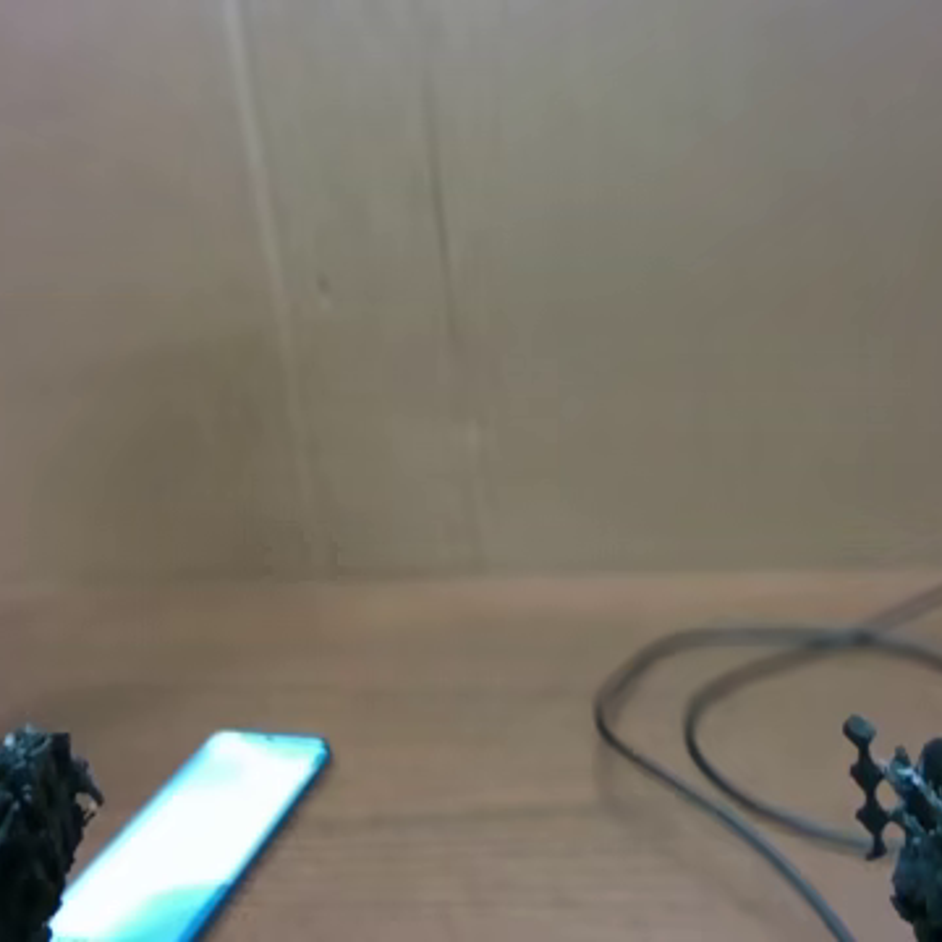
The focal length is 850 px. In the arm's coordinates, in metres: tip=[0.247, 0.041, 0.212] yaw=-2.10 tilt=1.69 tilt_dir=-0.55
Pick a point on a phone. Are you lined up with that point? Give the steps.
Phone: at (150, 890)
Where the gripper would land if lowered straight down: below the picture
Offset right in the picture: about -0.179 m
Offset up in the picture: about 0.219 m
Picture right, in the arm's axes = (cos(yaw), sin(yaw)) = (cos(-2.10), sin(-2.10)) = (-0.505, -0.863)
Picture up, in the arm's axes = (-sin(yaw), cos(yaw)) = (0.863, -0.505)
Move = offset right * picture right + offset up * picture up = -0.179 * (-0.505, -0.863) + 0.219 * (0.863, -0.505) = (0.279, 0.044) m
Goal = tip + move = (0.247, 0.041) + (0.279, 0.044) = (0.526, 0.085) m
Distance to move = sqrt(0.279^2 + 0.044^2) = 0.282 m
Lined up (within 0.02 m)? 0.282 >= 0.02, so no
